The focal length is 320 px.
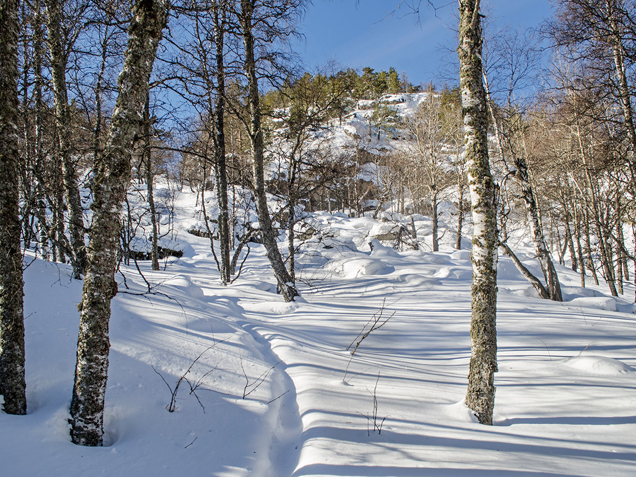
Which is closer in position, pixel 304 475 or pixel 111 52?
pixel 304 475

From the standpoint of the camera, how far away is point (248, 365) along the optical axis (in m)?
4.25

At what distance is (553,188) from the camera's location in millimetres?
17184

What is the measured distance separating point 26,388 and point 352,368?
349cm

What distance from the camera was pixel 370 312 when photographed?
21.9 feet

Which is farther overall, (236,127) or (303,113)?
(236,127)

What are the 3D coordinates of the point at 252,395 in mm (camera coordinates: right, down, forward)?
(-738, 1772, 3615)

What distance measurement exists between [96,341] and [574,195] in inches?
760

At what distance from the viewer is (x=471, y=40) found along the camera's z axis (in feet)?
10.3

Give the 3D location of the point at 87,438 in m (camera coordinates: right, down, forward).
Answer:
(-1.85, 1.61, 2.61)

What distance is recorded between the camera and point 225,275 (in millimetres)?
10327

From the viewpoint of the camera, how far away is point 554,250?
28315 mm

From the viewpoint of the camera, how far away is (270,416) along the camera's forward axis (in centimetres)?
333

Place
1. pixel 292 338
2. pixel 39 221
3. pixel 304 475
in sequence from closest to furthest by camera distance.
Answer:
pixel 304 475
pixel 39 221
pixel 292 338

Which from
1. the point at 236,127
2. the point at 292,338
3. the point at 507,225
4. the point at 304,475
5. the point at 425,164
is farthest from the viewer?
the point at 507,225

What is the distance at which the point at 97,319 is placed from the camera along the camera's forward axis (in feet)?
8.42

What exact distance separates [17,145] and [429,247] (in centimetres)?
2501

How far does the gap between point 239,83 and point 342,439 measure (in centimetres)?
853

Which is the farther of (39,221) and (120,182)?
(39,221)

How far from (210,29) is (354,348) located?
778cm

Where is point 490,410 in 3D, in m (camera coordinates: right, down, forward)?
(1.63, 1.63, 2.97)

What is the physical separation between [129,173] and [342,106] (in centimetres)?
698

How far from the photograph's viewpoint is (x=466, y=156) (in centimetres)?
318
